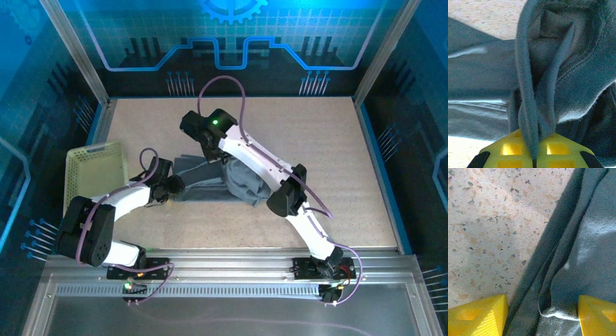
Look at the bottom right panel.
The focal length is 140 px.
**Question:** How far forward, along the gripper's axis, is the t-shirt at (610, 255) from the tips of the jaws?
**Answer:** Close to 2 centimeters.

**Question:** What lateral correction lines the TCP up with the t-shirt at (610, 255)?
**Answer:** About 5 centimeters right.

